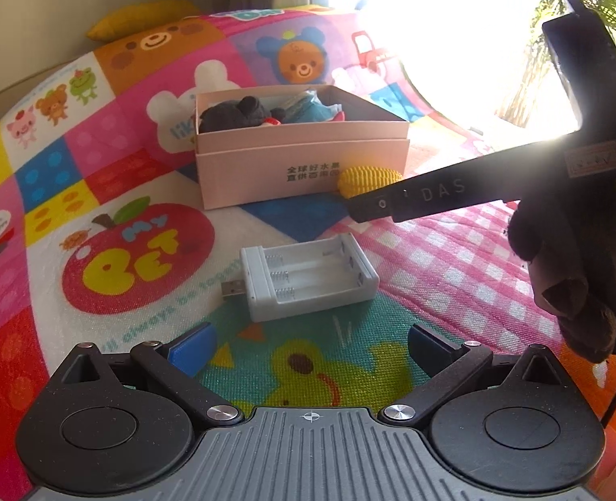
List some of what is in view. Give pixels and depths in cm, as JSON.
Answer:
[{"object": "patterned mat", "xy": [108, 156], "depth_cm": 33.1}]

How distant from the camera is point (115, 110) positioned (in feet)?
1.094

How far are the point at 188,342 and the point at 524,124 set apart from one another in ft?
5.940

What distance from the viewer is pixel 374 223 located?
0.799 feet

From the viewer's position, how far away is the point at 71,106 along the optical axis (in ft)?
0.988

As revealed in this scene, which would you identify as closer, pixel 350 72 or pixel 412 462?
pixel 412 462

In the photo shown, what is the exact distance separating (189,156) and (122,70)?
20.0 cm

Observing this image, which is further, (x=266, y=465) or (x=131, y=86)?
(x=131, y=86)

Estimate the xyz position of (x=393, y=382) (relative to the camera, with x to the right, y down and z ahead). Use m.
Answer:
(0.043, 0.066, 0.137)

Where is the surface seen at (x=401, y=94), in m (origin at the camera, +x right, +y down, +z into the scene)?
(0.192, -0.324, 0.544)

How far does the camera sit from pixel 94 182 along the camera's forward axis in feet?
0.972

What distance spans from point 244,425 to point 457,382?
5.7 centimetres

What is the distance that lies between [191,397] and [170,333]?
0.100 meters

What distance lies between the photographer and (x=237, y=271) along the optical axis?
19.6cm

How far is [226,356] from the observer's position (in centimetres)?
14.7

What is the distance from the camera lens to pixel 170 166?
32.1 cm

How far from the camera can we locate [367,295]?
6.96 inches

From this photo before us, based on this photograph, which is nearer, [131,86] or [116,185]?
[116,185]
